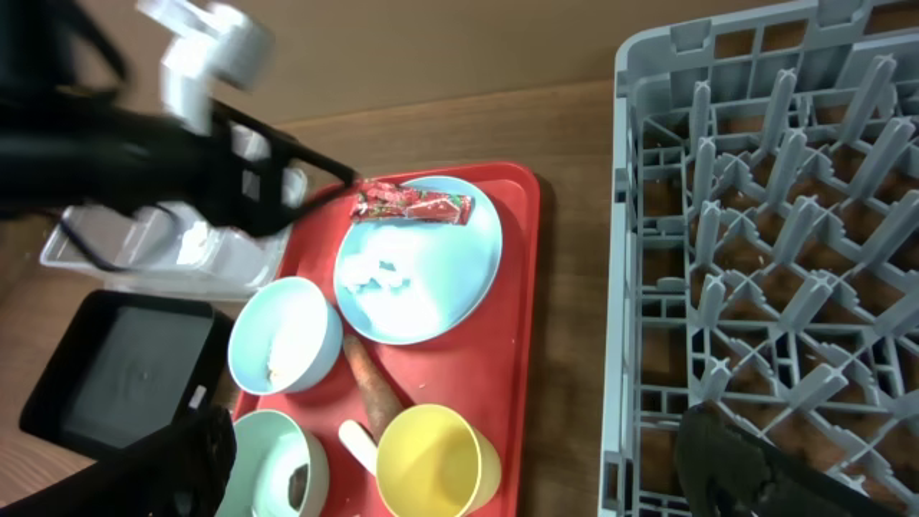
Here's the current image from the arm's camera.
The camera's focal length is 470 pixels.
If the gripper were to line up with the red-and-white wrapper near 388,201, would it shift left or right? left
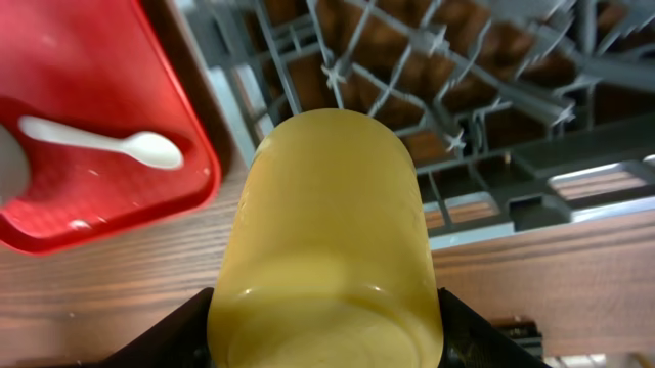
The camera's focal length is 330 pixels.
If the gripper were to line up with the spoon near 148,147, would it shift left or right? left
